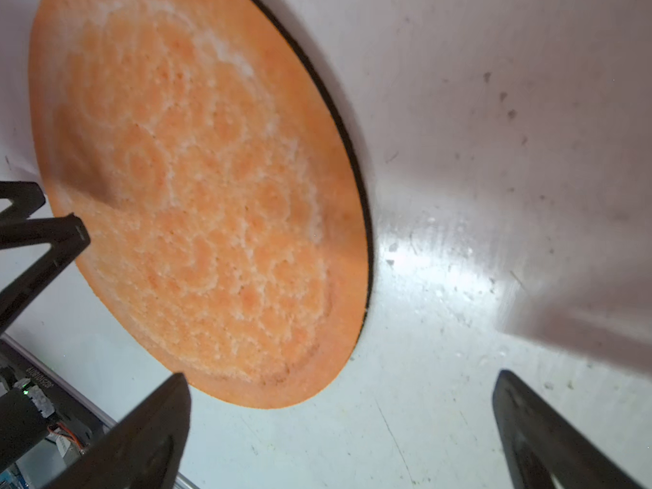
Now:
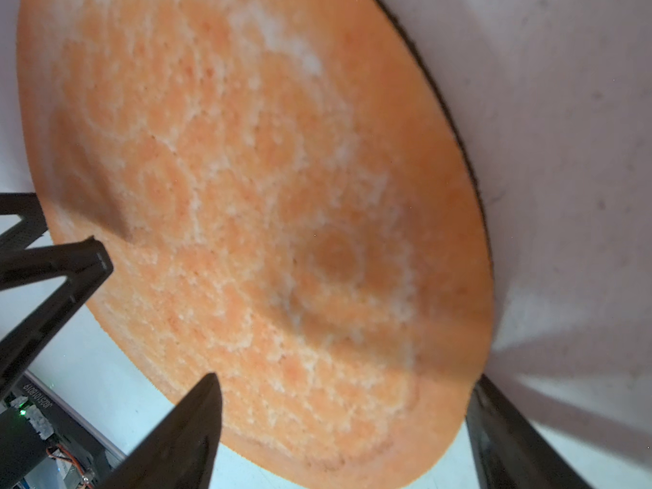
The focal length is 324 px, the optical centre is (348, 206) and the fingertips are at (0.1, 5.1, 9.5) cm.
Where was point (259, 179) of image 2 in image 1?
[218, 150]
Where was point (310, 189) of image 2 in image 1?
[252, 154]
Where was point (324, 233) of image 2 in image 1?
[264, 183]
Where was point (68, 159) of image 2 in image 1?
[68, 146]
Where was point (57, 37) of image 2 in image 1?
[62, 49]
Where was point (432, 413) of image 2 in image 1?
[341, 319]
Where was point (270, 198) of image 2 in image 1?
[226, 163]
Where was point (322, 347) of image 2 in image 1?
[269, 271]
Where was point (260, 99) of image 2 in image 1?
[216, 93]
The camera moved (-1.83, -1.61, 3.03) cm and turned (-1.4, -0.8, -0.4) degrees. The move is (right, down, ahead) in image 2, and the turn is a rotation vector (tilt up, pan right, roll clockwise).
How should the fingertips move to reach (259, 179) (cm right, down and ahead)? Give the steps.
In image 1: (218, 150)
Lens distortion: small, but non-square pixels can throw off triangulation
Depth by eye ≈ 8.9 cm
Right of the camera = (x - centre x) × depth / focal length = (259 - 348) × 8.9 / 324 = -2.4 cm
Down from the camera = (y - centre y) × depth / focal length = (179 - 206) × 8.9 / 324 = -0.7 cm
Offset = (right, down, depth) - fingertips = (-2.4, -0.7, 8.9) - (0.1, 5.1, 9.5) = (-2.5, -5.8, -0.6) cm
Between the fingers? no
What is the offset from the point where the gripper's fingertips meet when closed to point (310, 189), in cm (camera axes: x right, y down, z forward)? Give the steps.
In image 1: (252, 154)
Lens distortion: small, but non-square pixels can throw off triangulation
Depth by eye ≈ 8.5 cm
Right of the camera = (x - centre x) × depth / focal length = (310 - 348) × 8.5 / 324 = -1.0 cm
Down from the camera = (y - centre y) × depth / focal length = (189 - 206) × 8.5 / 324 = -0.4 cm
Offset = (right, down, depth) - fingertips = (-1.0, -0.4, 8.5) - (0.1, 5.1, 9.5) = (-1.1, -5.5, -1.0) cm
Between the fingers? no
